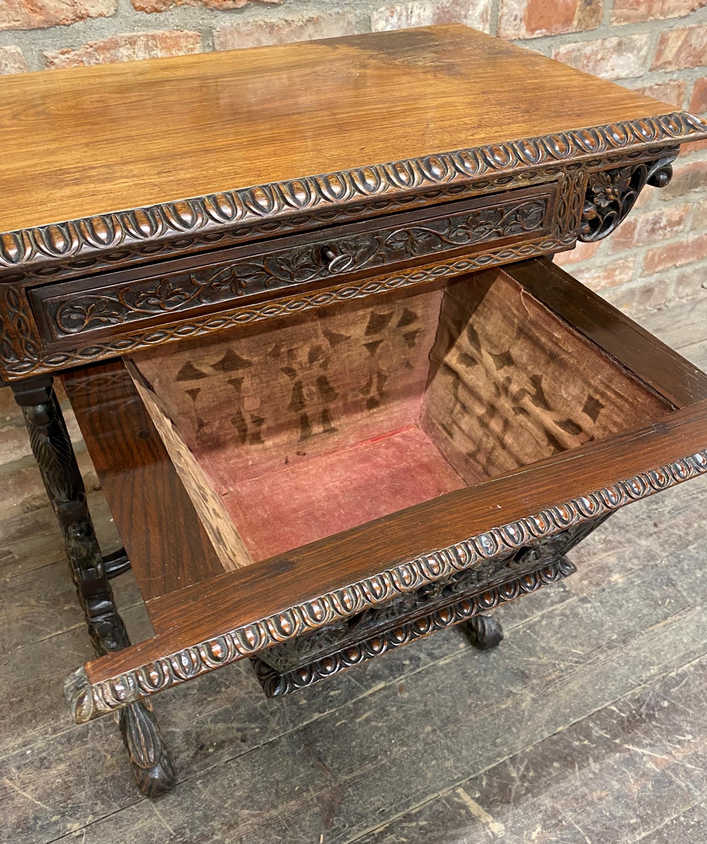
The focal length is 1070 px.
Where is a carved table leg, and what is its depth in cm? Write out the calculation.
Position in the image: (90, 569)
Endpoints: (29, 380), (158, 792)
Size in pixels = √((158 − 29)² + (792 − 380)²) = 432 px
True size ≈ 49.6 cm
Distance = focal length × true size / size in pixels = 1070 × 49.6 / 432 = 122.9 cm
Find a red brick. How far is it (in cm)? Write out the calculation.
Position in the image: (126, 49)
Endpoints: (46, 59), (200, 39)
Size in pixels = √((200 − 46)² + (59 − 39)²) = 155 px
True size ≈ 19.4 cm
Distance = focal length × true size / size in pixels = 1070 × 19.4 / 155 = 133.9 cm
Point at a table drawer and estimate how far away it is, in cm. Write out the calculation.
Position in the image: (287, 267)
Endpoints: (38, 317), (553, 208)
Size in pixels = √((553 − 38)² + (317 − 208)²) = 526 px
True size ≈ 51.8 cm
Distance = focal length × true size / size in pixels = 1070 × 51.8 / 526 = 105.4 cm
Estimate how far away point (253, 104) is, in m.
1.109
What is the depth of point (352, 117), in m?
1.085
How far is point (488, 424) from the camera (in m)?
1.381
